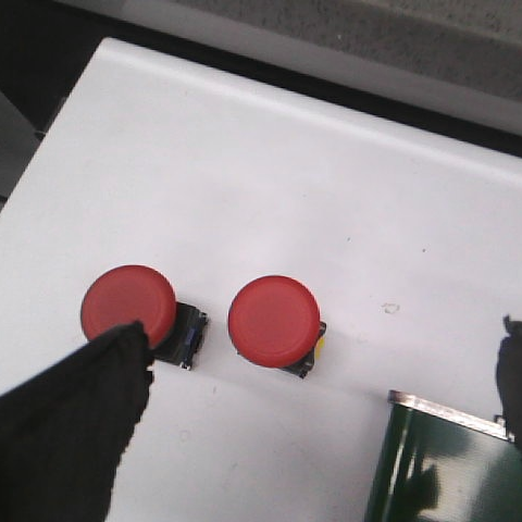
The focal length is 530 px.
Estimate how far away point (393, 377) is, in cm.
28.2
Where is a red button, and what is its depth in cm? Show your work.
Location: (132, 293)
Edges: (84, 298), (175, 309)
Span in the image = √((175 - 84)² + (309 - 298)²) = 92 px
Real span ≈ 3.7 cm
Distance = focal length × real span / span in the image = 530 × 3.7 / 92 = 21.3 cm
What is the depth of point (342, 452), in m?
0.27
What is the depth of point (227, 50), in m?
0.34
